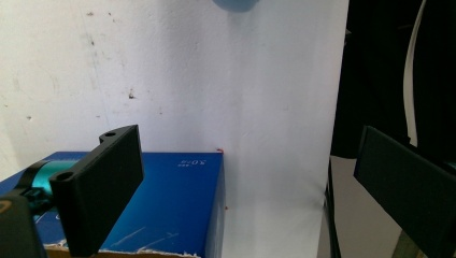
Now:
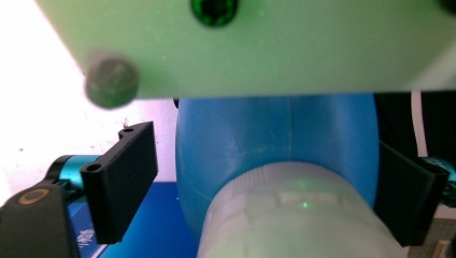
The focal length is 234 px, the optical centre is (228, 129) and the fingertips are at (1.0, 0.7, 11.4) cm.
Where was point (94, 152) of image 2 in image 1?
[99, 122]
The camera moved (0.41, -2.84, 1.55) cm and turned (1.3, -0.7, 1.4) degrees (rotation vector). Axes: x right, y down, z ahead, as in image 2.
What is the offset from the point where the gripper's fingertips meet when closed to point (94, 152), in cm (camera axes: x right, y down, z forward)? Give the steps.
Match in image 1: (99, 122)
Lens distortion: small
With the camera's turn undone = (99, 122) rotated by (-1.3, 0.7, -1.4) degrees = (103, 130)
Parallax in y = 130 − 152 = -22 px
Pixels from centre = 130 − 129 = 1 px
Depth = (focal length × move down − pixels from centre × move ahead) ÷ parallax = (234 × (-2.84) − 1 × 1.55) ÷ (-22) = (-664.56 − 1.55) ÷ (-22) = -666.11 ÷ (-22) = 30.3 cm
Right of the camera ≈ -17.5 cm
Down from the camera ≈ 3.0 cm
From the fingertips = (right, down, depth) − fingertips = (-17.5, 3.0, 30.3) − (1.0, 0.7, 11.4) = (-18.5, 2.3, 18.9) cm
If I closed now, would that point be between the fingertips? no
